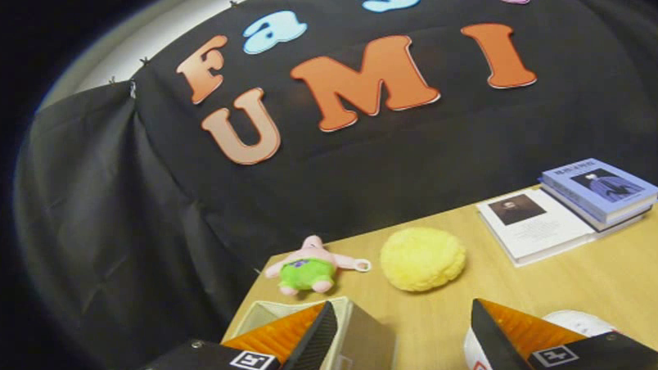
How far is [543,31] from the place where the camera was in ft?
1.584

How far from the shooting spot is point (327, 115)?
30.73 inches

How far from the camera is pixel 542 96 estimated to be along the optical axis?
1.851ft

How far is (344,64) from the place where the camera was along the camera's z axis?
0.709 metres

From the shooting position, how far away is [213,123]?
2.945 feet

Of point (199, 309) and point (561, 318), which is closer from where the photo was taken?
point (561, 318)

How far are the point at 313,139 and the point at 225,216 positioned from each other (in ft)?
1.734

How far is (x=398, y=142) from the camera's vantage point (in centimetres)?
75.3

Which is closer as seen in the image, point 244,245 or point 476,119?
point 476,119

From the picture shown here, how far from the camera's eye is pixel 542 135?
0.605 meters

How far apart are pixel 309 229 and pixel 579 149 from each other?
0.993m

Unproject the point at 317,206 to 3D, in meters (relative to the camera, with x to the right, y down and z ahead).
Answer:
(-0.039, 0.083, 0.909)

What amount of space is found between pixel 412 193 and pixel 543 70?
2.016ft

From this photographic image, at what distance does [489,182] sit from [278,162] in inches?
26.77

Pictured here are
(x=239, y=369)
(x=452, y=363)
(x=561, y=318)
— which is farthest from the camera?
(x=452, y=363)

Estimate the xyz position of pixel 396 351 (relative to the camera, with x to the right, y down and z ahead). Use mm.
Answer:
(84, 285, 319)

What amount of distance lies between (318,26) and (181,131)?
67.0 centimetres

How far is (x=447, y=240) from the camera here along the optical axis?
42.1 centimetres

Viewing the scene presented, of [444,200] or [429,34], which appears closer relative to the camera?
[429,34]

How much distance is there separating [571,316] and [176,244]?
1251 millimetres

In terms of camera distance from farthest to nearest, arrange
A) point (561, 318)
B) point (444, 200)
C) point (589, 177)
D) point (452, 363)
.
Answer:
point (444, 200) > point (589, 177) > point (452, 363) > point (561, 318)

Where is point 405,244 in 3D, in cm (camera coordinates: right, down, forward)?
(13.5, 12.2, 45.4)

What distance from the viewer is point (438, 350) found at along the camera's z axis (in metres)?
0.285
